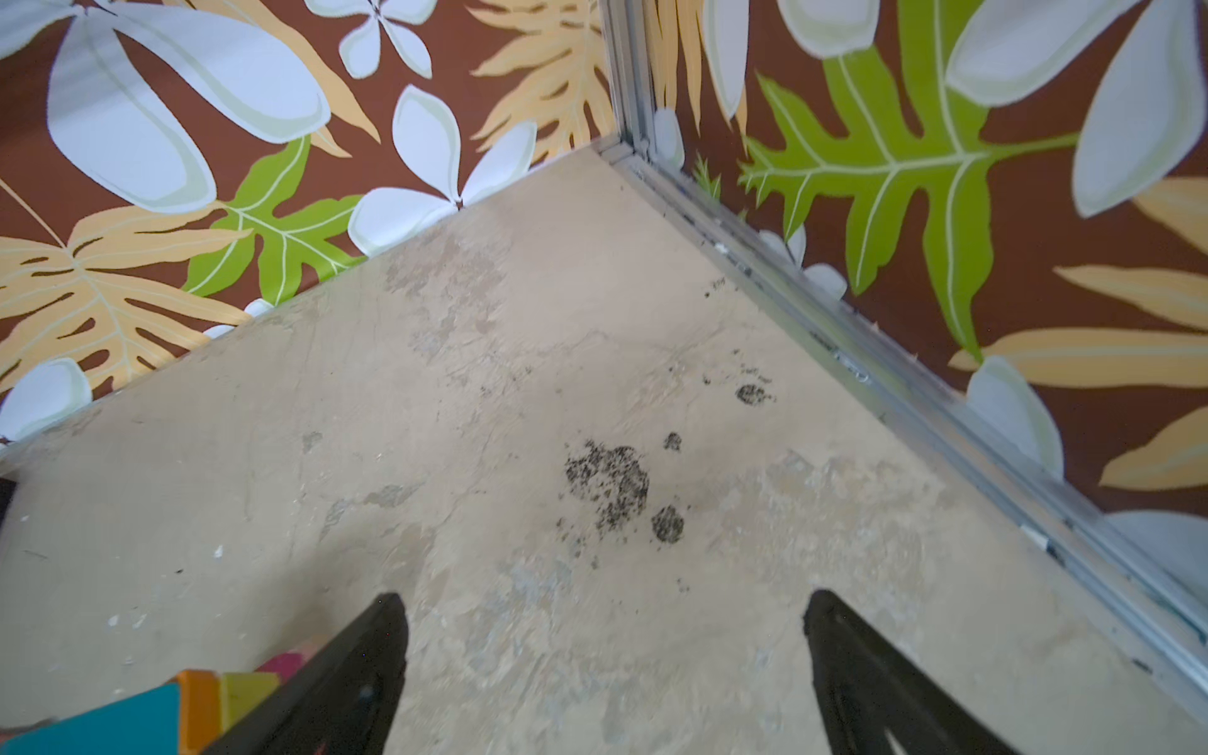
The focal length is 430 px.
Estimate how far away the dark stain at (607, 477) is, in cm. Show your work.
True size ~ 5.3 cm
Endpoints: (585, 445), (634, 516)
Size in the image = sqrt((634 - 585)**2 + (516 - 445)**2) = 86 px
Depth = focal length * true size / size in the image = 430 * 5.3 / 86 = 26.5 cm
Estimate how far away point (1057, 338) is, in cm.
22.2
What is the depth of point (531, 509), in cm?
26.5
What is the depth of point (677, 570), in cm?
23.1
